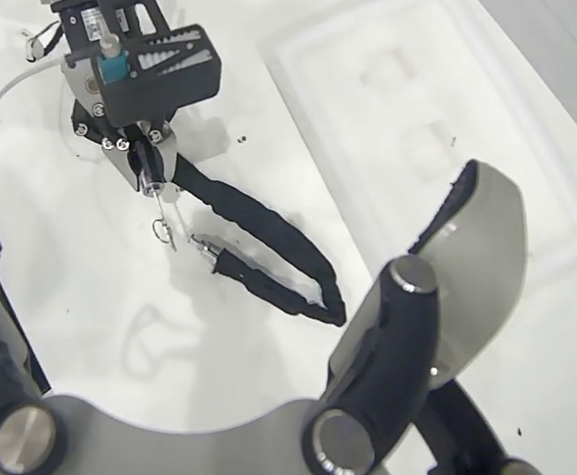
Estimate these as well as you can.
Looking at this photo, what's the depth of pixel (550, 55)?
I'd estimate 1139 mm.
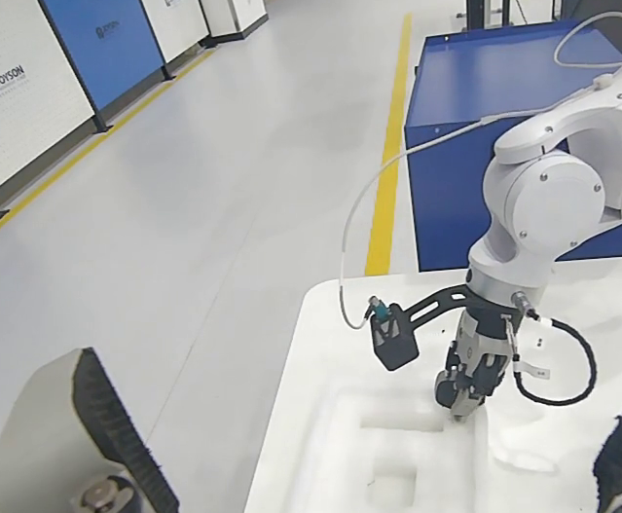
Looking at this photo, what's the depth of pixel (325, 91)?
I'd estimate 3940 mm.
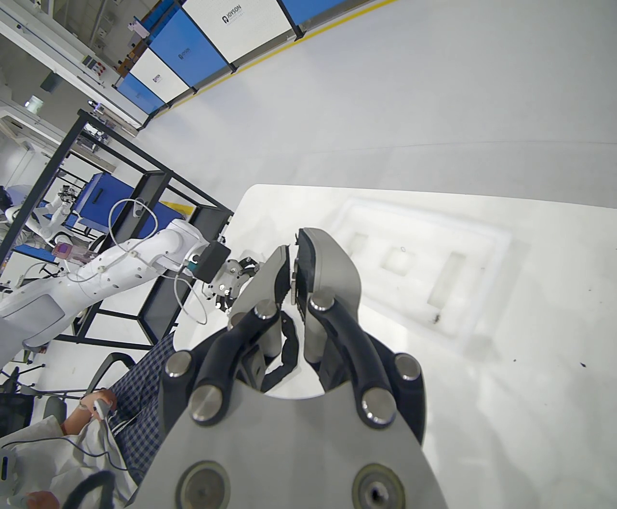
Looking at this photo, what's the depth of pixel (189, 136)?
I'd estimate 3102 mm.
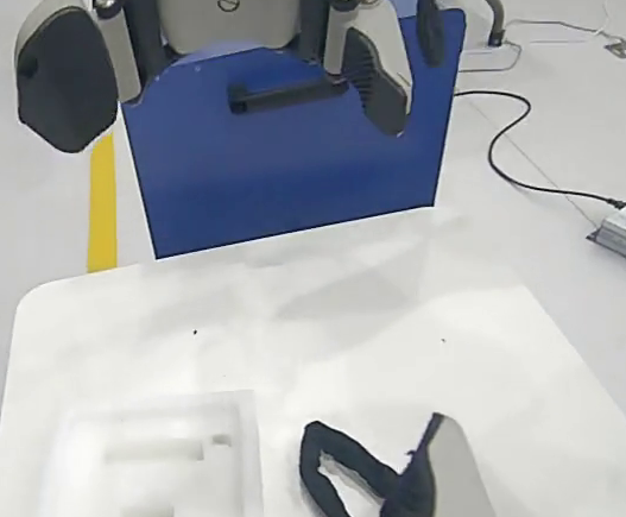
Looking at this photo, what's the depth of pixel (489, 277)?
I'd estimate 739 mm.
